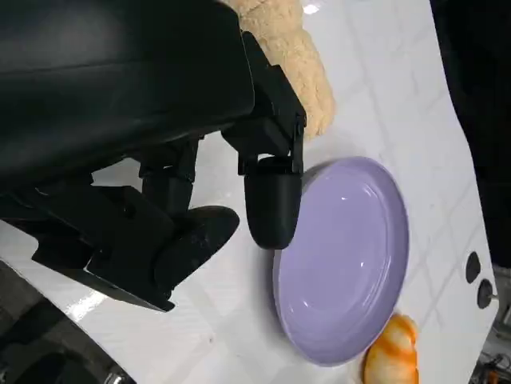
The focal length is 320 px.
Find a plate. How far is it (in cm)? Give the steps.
Pixel: (343, 265)
Opposite edges: (306, 356), (378, 163)
Size in the image = sqrt((378 - 306)^2 + (356 - 163)^2) = 206 px
True size ≈ 19.5 cm
Distance = focal length * true size / size in the image = 320 * 19.5 / 206 = 30.3 cm
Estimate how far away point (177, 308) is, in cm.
22.3
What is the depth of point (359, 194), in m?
0.335
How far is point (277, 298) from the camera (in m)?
0.247
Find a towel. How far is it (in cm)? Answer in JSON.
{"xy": [291, 56], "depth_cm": 19.7}
